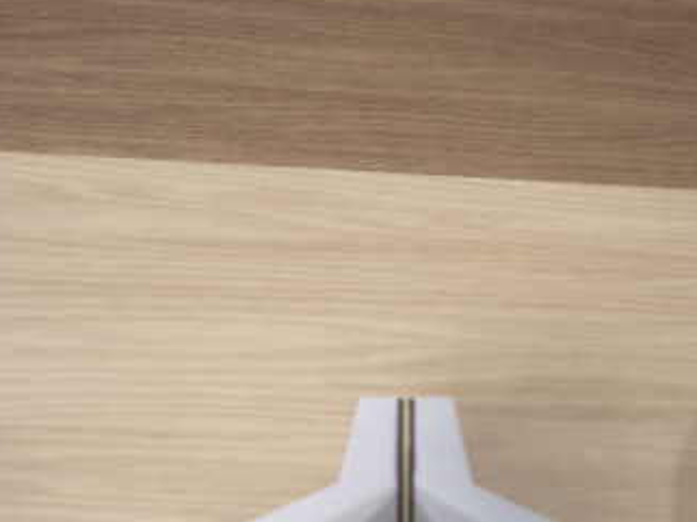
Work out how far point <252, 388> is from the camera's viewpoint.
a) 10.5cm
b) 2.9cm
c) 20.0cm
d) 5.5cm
c
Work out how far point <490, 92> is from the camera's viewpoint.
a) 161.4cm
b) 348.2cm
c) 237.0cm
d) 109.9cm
a
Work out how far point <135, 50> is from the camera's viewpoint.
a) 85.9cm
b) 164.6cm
b
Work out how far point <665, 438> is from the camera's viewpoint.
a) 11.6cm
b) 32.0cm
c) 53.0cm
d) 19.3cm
d
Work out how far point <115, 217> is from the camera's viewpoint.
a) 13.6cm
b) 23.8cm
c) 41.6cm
b
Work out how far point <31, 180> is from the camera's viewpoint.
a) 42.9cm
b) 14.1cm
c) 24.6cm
c
